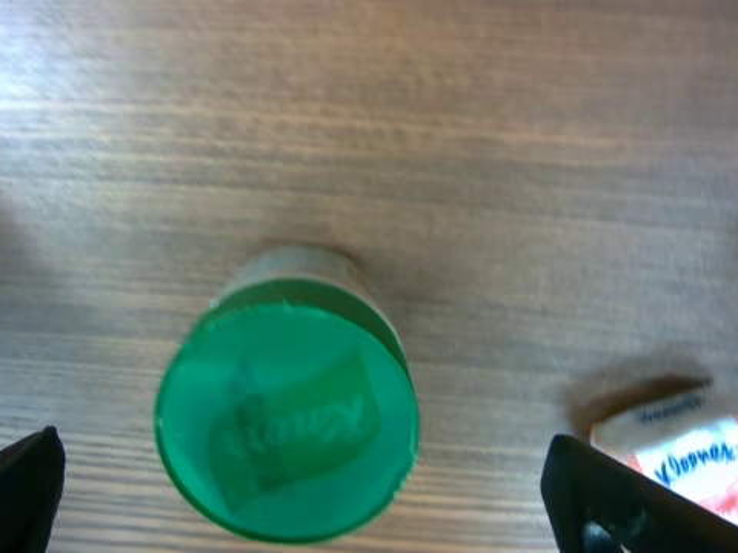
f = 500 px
For alignment with the packet at [695, 438], is a left correction of the hand required? (Y/N)
N
How far in front of the end effector tip, along its axis, is the packet at [695, 438]? A rough figure will do.
Around 3 inches
depth of the green-lidded container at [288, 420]
A rough figure will do.
Around 4 inches
